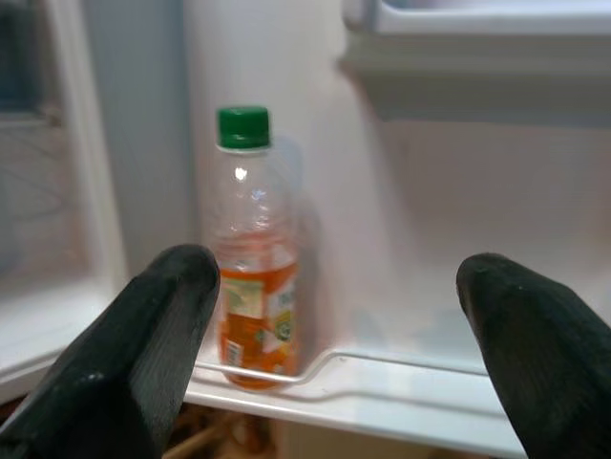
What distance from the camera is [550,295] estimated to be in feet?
0.234

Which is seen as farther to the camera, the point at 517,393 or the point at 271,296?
the point at 271,296

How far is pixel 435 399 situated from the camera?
25.2 cm

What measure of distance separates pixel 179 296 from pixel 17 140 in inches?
18.06

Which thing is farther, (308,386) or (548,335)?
(308,386)

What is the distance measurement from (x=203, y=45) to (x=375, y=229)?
6.24 inches

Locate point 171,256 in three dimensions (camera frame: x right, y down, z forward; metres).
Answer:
(-0.030, 0.006, 0.084)

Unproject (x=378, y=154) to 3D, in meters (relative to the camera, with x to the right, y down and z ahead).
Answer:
(0.043, -0.046, 0.242)

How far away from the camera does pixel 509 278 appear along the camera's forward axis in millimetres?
82

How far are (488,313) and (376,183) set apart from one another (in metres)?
0.171

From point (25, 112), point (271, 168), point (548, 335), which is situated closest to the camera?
point (548, 335)

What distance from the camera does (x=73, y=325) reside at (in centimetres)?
35.7

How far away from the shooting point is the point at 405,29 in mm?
169

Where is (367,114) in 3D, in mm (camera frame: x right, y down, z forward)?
(35, -69, 233)

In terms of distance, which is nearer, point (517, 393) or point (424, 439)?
point (517, 393)

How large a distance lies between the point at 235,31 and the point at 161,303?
207mm

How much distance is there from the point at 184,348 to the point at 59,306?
1.238 ft

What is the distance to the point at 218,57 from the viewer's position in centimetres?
23.7

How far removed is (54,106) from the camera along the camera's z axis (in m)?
0.408

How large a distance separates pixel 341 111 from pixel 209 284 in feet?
0.559

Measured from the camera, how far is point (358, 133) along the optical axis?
0.239m

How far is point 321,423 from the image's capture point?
0.248 metres

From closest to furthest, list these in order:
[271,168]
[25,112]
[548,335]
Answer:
[548,335]
[271,168]
[25,112]
